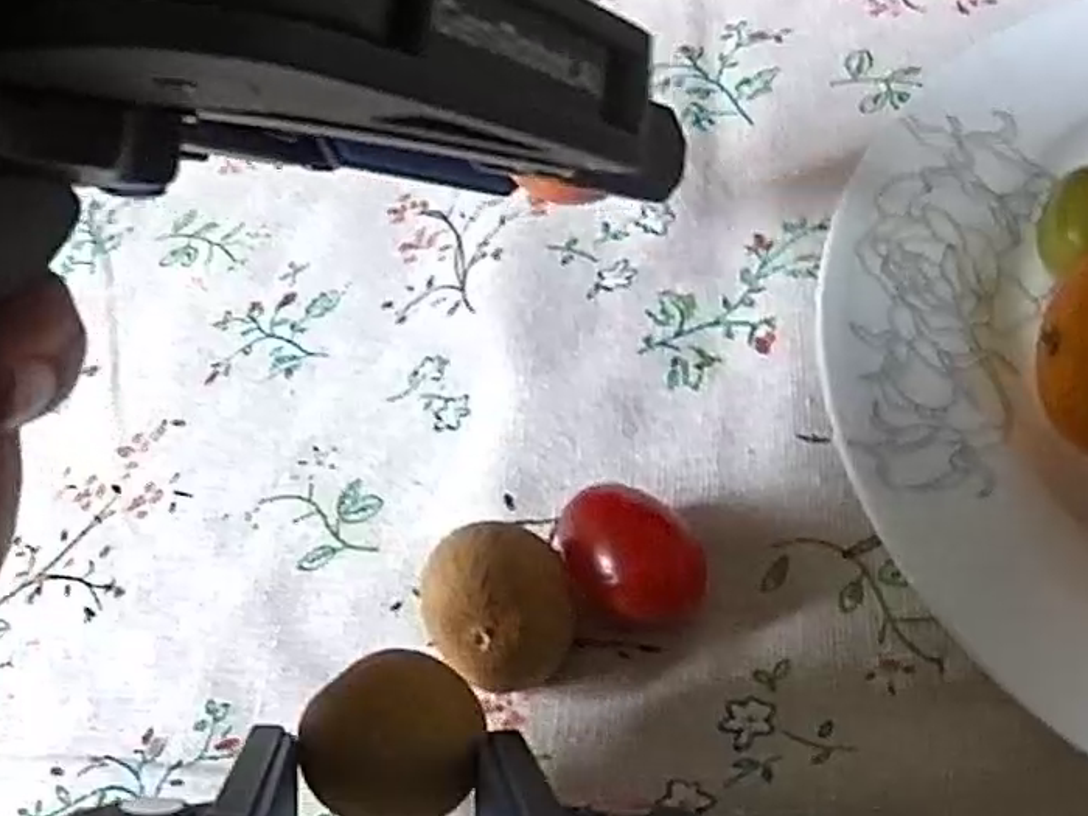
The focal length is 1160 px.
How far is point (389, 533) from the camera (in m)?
0.23
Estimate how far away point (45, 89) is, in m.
0.11
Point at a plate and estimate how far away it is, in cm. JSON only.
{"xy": [908, 369], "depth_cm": 18.4}
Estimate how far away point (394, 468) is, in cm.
24.5
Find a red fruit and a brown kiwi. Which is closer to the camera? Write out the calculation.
Red fruit: pixel (634, 549), depth ≈ 18.6 cm
Brown kiwi: pixel (395, 735), depth ≈ 13.7 cm
Compare the depths: 13.7 < 18.6
Closer to the camera: brown kiwi
